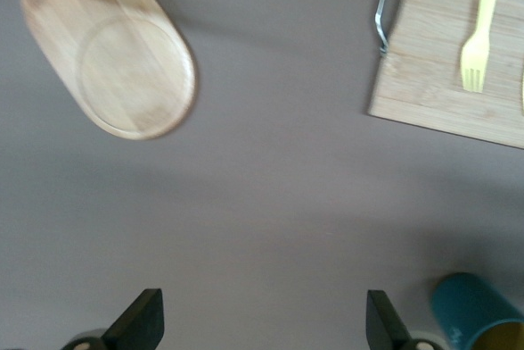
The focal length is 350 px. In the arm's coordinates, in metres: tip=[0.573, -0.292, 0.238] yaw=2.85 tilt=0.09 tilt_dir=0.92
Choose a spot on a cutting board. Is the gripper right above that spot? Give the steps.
Cutting board: at (106, 36)
Spot straight below the gripper: (284, 195)
Gap right in the image: about -0.186 m
Gap up in the image: about 0.180 m
Image right, in the arm's axes = (cos(yaw), sin(yaw)) = (cos(2.85), sin(2.85)) = (-0.958, 0.287)
Image up, in the arm's axes = (-sin(yaw), cos(yaw)) = (-0.287, -0.958)
Move = gap right * image right + gap up * image up = -0.186 * (-0.958, 0.287) + 0.180 * (-0.287, -0.958) = (0.127, -0.226) m
Goal = tip + move = (0.573, -0.292) + (0.127, -0.226) = (0.700, -0.518) m
Distance to move = sqrt(0.127^2 + (-0.226)^2) = 0.259 m
Lined up (within 0.02 m)? 0.259 >= 0.02, so no
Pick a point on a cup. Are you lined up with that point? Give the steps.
Cup: at (480, 322)
Spot straight below the gripper: (284, 195)
Gap right in the image: about 0.193 m
Gap up in the image: about -0.111 m
Image right, in the arm's axes = (cos(yaw), sin(yaw)) = (cos(2.85), sin(2.85)) = (-0.958, 0.287)
Image up, in the arm's axes = (-sin(yaw), cos(yaw)) = (-0.287, -0.958)
Move = gap right * image right + gap up * image up = 0.193 * (-0.958, 0.287) + (-0.111) * (-0.287, -0.958) = (-0.153, 0.162) m
Goal = tip + move = (0.573, -0.292) + (-0.153, 0.162) = (0.420, -0.130) m
Distance to move = sqrt((-0.153)^2 + 0.162^2) = 0.223 m
Lined up (within 0.02 m)? 0.223 >= 0.02, so no
